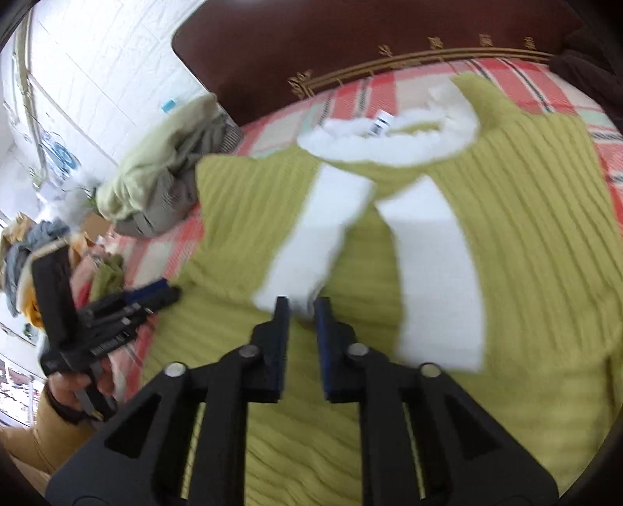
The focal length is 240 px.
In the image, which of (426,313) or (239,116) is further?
(239,116)

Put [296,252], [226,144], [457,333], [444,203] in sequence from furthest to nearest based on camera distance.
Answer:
1. [226,144]
2. [296,252]
3. [444,203]
4. [457,333]

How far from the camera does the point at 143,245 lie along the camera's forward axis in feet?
1.21

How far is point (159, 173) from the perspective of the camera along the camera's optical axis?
27.2 cm

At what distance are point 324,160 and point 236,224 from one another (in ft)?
0.27

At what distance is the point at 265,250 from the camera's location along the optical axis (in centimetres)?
15.9

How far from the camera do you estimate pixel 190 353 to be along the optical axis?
16.0 cm

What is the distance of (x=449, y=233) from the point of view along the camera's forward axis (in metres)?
0.10

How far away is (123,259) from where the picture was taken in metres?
0.42

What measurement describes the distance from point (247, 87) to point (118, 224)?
13.45 inches

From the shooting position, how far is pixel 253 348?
7.9 cm

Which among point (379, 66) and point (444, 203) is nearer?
point (444, 203)

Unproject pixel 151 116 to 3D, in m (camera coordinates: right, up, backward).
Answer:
(-0.407, 0.357, -0.483)

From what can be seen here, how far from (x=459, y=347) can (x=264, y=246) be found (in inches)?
5.08

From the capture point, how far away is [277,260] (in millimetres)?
150

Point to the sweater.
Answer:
[525, 218]

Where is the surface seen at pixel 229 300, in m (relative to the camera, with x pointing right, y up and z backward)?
(-0.053, -0.037, -0.167)

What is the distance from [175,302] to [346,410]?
0.18m
